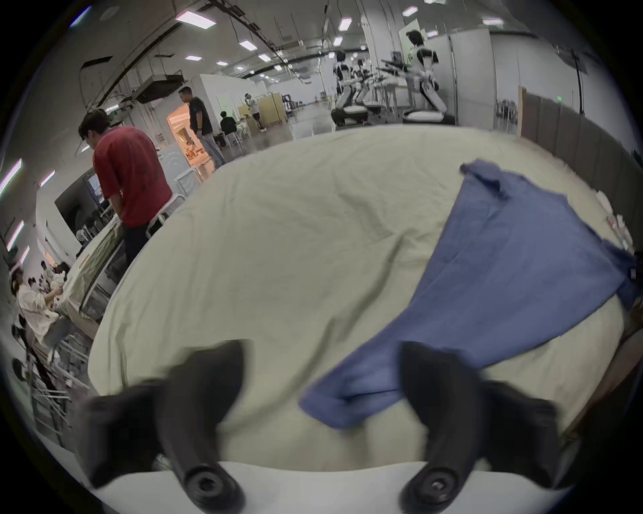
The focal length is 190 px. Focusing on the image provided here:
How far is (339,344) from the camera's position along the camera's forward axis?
168 millimetres

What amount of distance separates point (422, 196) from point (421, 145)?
36.4cm

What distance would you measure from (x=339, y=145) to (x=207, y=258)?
1.891ft

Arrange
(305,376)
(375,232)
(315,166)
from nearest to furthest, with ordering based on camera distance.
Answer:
(305,376), (375,232), (315,166)

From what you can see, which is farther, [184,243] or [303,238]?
[184,243]

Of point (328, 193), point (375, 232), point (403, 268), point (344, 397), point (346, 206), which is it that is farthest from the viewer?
point (328, 193)

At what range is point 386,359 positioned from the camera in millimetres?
141

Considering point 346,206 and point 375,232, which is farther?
point 346,206

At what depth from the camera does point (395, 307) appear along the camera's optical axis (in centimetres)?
18.0

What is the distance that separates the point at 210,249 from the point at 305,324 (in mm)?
264

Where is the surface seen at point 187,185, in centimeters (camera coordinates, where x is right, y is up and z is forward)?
(-157.8, 85.5, 176.9)

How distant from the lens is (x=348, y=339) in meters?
0.169

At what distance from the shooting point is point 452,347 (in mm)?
132

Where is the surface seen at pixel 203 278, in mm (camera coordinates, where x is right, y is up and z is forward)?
(-199, -35, 279)

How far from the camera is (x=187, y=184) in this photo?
177.7 centimetres

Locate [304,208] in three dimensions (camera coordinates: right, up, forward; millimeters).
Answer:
(-31, 92, 346)

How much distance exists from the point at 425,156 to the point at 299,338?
0.537 meters

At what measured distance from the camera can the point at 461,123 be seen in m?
2.130

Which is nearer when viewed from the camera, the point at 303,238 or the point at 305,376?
the point at 305,376

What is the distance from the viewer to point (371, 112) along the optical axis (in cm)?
370.0

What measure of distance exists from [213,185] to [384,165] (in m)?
0.659

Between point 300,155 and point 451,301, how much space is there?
0.651m

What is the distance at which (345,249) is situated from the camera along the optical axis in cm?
25.1
